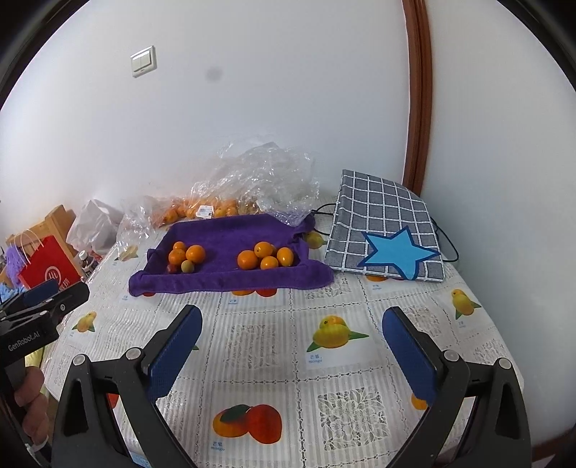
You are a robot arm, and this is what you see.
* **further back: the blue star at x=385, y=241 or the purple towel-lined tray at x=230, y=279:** the blue star
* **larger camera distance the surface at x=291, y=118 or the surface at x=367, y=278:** the surface at x=291, y=118
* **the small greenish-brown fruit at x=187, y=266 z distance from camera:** 40.3 centimetres
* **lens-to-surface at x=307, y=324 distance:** 31.6 centimetres
